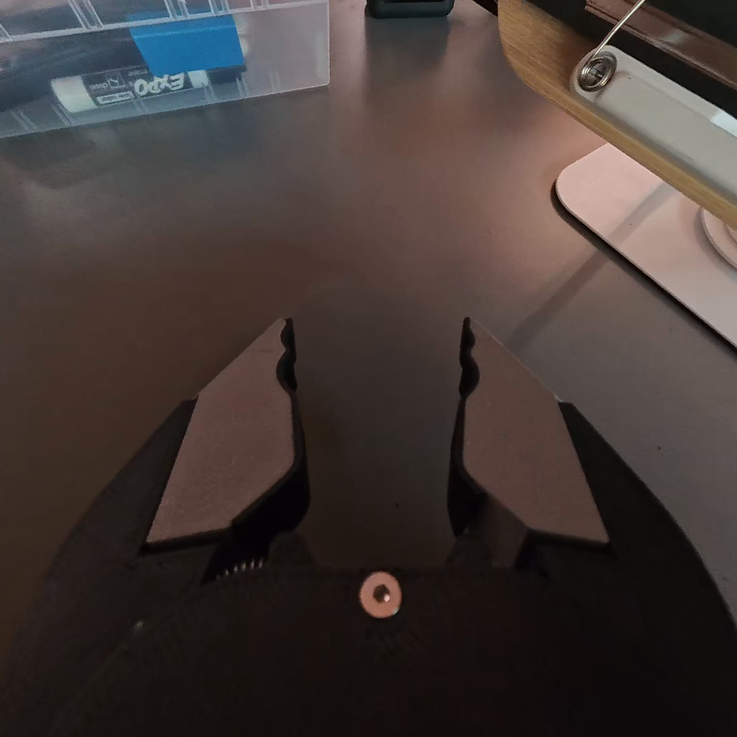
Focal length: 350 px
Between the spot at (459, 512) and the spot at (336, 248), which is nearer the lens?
spot at (459, 512)
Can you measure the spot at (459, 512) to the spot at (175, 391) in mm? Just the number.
147
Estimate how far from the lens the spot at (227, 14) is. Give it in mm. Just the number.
199
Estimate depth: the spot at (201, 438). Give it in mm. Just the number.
81
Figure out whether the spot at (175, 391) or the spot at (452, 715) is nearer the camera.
spot at (452, 715)
